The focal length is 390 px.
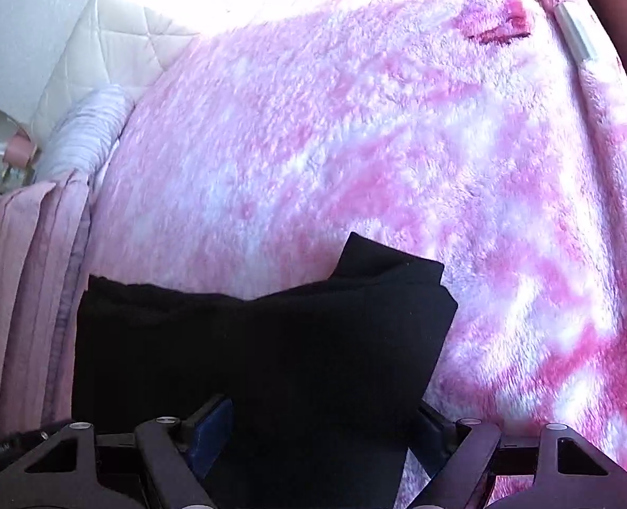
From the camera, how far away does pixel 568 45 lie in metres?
0.15

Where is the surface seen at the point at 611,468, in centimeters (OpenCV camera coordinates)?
(6.3, 4.2, 5.7)

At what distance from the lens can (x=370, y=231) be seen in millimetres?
199

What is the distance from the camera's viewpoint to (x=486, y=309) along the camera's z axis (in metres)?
0.14

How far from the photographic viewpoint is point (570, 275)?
0.12 meters

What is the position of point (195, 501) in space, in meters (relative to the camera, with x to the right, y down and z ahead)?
(-0.021, 0.042, 0.057)

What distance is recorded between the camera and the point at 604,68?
13.1 centimetres

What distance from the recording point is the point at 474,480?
0.06 m

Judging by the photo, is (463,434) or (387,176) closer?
(463,434)

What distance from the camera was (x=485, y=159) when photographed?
0.545 ft

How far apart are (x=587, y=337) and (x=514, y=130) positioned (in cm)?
9.7

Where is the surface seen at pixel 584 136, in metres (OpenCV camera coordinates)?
(0.114, -0.054, 0.135)

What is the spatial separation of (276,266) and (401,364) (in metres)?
0.12

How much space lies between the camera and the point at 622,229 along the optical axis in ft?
0.37

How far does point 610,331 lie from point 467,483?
89 mm

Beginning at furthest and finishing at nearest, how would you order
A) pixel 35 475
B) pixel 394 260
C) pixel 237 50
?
1. pixel 237 50
2. pixel 394 260
3. pixel 35 475

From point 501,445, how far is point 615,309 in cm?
7.2

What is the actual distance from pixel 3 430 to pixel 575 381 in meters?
0.86

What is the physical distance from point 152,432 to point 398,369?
0.09 metres

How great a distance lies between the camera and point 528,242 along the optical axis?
0.14m

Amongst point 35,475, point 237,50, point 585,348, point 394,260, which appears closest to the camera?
point 35,475

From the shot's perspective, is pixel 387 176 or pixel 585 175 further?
pixel 387 176

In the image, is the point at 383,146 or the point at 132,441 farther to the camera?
the point at 383,146
